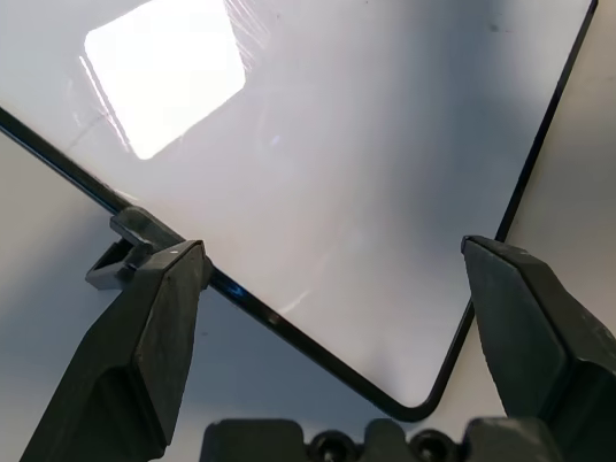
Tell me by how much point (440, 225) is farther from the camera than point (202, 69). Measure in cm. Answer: 3.1 cm
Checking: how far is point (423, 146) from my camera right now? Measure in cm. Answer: 20.3 cm
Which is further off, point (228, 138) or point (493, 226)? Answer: Point (493, 226)
